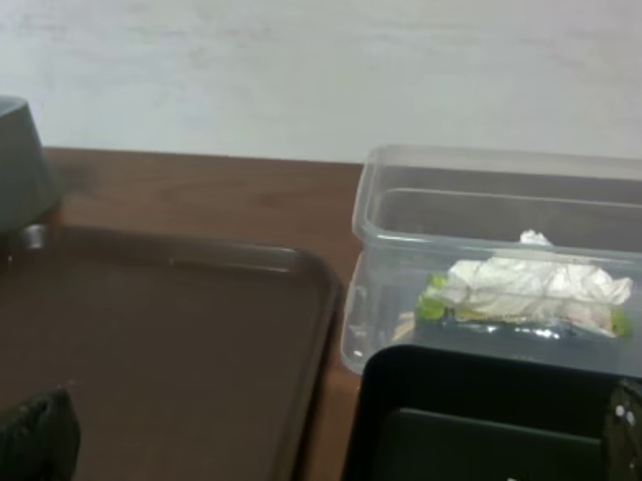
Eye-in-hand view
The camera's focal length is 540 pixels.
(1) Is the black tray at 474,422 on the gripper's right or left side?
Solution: Right
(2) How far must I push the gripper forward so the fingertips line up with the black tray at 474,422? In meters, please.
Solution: Roughly 0.16 m
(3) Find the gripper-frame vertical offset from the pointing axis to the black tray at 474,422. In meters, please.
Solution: Down by 0.15 m
